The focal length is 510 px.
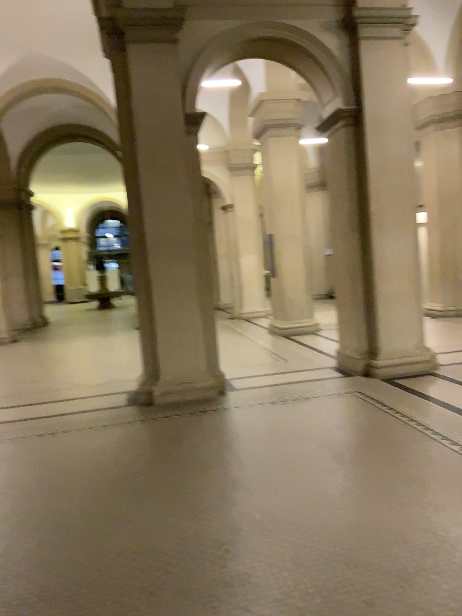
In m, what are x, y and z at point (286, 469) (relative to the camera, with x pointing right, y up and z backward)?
(0.40, -1.19, -3.64)

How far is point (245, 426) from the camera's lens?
470 cm

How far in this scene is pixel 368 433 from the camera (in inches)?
167

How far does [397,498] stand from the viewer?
10.1ft

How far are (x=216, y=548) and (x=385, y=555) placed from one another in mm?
848

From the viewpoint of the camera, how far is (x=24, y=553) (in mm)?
2801

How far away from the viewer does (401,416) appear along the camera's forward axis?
459cm

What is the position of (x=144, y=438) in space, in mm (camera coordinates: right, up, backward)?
(-765, -1222, -4582)

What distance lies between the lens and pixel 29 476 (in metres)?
3.92

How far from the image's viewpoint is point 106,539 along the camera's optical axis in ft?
9.42

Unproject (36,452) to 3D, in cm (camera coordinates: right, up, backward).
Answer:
(-168, -131, -445)

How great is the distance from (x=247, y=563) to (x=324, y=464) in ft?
4.20

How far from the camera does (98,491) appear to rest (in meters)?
3.54

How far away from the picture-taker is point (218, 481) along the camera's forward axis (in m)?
3.53
